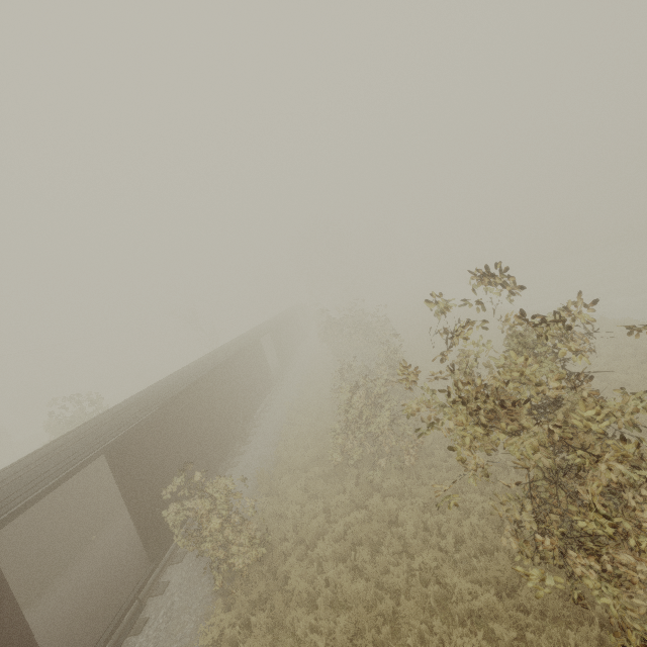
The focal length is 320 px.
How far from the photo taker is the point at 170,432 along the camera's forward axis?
10945 millimetres

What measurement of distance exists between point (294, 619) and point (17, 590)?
7400mm

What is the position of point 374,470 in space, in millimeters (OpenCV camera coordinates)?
(1915, 5517, 12133)

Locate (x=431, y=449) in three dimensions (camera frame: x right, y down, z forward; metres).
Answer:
(4.29, 5.02, 12.90)

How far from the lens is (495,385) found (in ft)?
16.5

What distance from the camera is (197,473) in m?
9.11

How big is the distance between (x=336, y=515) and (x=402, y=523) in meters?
2.34

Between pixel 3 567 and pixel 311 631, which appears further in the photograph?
pixel 3 567

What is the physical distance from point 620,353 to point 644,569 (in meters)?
15.0

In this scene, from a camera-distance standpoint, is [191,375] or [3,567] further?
[191,375]

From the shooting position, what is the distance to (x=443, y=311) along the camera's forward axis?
5.55 metres

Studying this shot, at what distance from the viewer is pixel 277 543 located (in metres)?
10.4

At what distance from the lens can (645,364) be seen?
13156 mm

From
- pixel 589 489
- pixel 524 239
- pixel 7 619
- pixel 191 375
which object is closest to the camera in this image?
pixel 589 489

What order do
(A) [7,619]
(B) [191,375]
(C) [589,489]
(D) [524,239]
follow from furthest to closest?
(D) [524,239], (B) [191,375], (A) [7,619], (C) [589,489]

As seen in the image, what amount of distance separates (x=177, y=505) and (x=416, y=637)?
21.5 feet

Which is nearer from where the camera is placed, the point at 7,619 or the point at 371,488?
the point at 7,619

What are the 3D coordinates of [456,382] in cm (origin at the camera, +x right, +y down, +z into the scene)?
(199, 89, 484)

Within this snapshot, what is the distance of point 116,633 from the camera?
26.8 ft

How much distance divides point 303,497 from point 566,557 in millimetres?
9278
